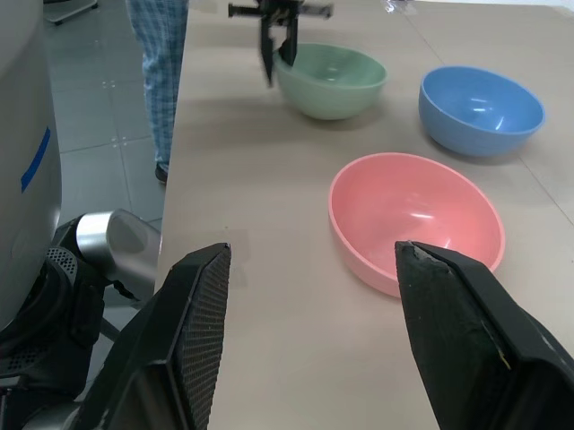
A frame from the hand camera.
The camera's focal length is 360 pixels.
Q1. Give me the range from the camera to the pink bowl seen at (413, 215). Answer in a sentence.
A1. The pink bowl seen at (413, 215) lies at roughly 12.5 inches from the camera.

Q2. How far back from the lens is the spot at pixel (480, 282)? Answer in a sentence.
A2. The spot at pixel (480, 282) is at a depth of 2.7 inches.

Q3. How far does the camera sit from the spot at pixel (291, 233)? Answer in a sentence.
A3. Along the camera's viewing axis, the spot at pixel (291, 233) is 12.2 inches out.

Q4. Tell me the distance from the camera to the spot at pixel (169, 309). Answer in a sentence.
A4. The spot at pixel (169, 309) lies at roughly 2.6 inches from the camera.

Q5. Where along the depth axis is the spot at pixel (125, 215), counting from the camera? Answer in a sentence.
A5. The image puts the spot at pixel (125, 215) at a depth of 17.8 inches.

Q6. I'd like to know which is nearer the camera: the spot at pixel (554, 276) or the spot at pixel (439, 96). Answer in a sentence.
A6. The nearer to the camera, of the spot at pixel (554, 276) and the spot at pixel (439, 96), is the spot at pixel (554, 276).

